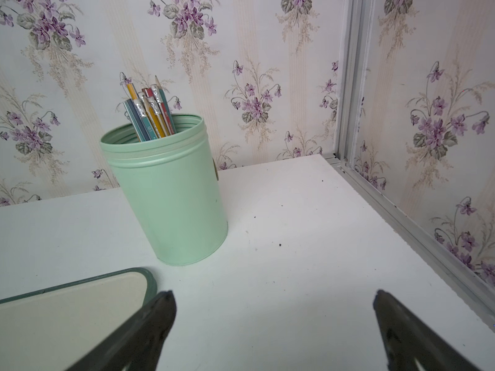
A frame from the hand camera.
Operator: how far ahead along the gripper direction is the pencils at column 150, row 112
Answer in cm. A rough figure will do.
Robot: 18cm
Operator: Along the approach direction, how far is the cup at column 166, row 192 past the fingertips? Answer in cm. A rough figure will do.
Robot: 13cm
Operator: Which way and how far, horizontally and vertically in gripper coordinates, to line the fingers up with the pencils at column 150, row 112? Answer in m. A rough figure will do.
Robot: left 0.13m, then up 0.05m
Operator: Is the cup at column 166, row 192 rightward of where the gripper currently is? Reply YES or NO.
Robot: NO
